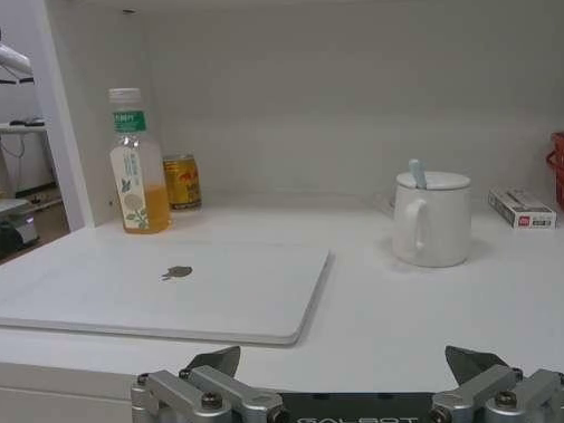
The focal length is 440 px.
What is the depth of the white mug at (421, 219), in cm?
49.2
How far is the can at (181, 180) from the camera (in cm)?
73.3
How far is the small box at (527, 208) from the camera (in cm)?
66.0
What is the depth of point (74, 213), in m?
0.93
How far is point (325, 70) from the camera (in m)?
0.76
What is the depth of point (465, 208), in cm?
48.9
